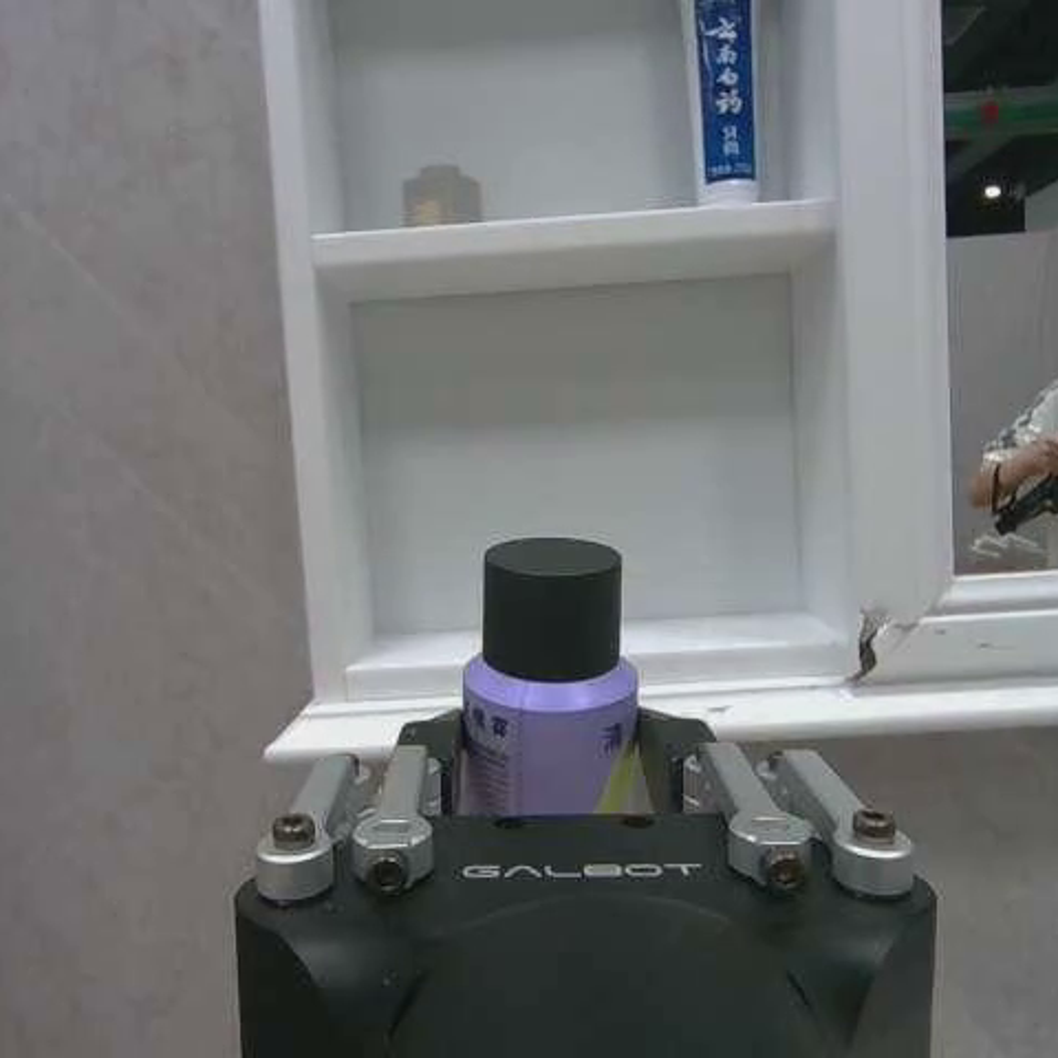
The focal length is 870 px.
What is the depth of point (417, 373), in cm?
53.6
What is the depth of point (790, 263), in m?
0.493
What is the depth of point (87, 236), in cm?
54.5
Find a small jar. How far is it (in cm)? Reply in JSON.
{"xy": [441, 197], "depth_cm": 46.7}
